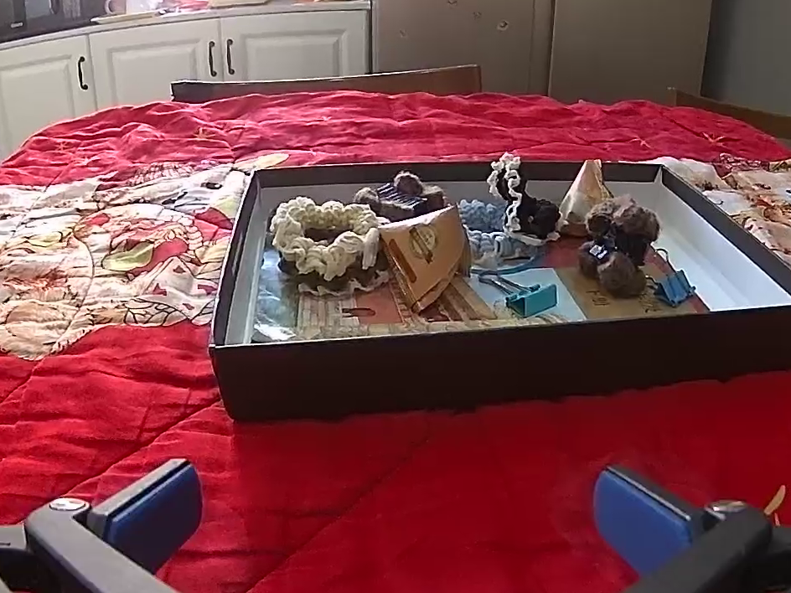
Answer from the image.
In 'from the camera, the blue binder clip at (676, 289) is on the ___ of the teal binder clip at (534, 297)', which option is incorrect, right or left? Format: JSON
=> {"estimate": "left"}
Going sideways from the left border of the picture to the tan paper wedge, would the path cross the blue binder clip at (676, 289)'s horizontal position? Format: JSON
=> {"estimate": "no"}
